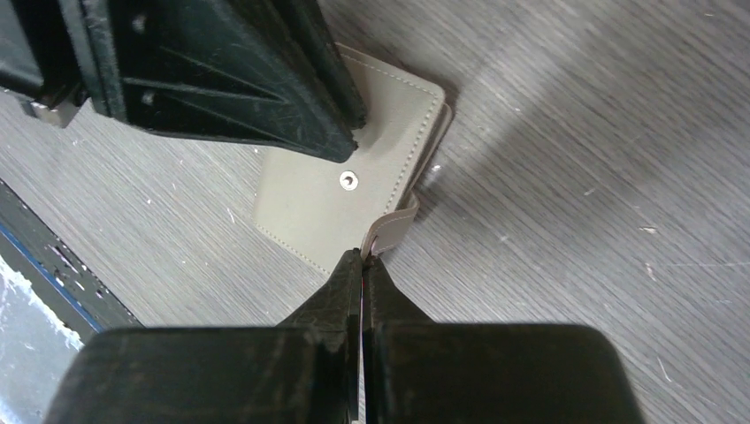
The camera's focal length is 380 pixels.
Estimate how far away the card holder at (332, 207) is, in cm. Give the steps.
Actual size ≈ 10.2 cm
Edges: (306, 259), (395, 67)
Size in the image = √((395 − 306)² + (259 − 67)²) = 212 px
Distance from the camera = focal length × actual size / size in the image = 380 × 10.2 / 212 = 18.3 cm
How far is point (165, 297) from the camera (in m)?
0.30
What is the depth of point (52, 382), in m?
0.47
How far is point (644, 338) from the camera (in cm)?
16.2
